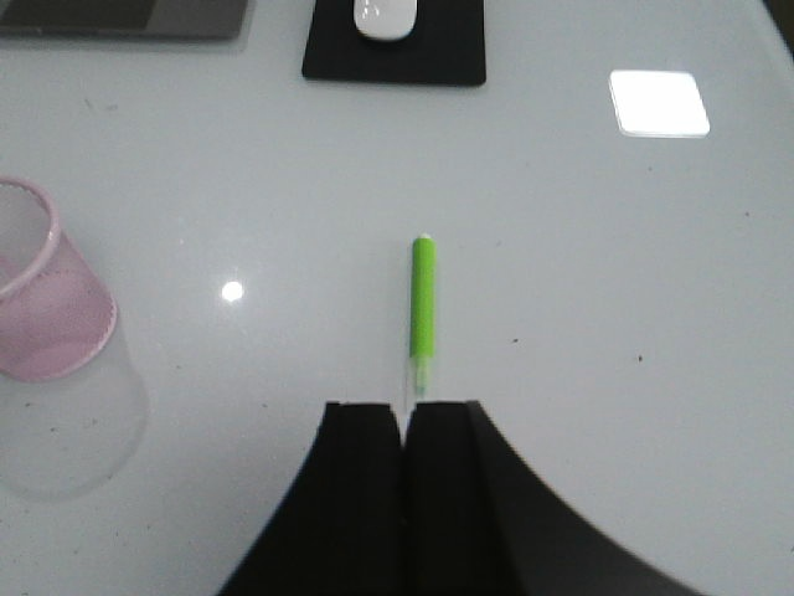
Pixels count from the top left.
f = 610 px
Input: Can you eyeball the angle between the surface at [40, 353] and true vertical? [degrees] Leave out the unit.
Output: 0
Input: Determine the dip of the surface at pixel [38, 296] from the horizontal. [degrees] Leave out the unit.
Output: 84
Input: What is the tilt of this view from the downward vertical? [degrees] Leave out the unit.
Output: 30
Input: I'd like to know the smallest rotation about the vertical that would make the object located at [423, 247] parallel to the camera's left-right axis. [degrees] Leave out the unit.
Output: 89
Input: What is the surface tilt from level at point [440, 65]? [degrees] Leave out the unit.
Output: 1
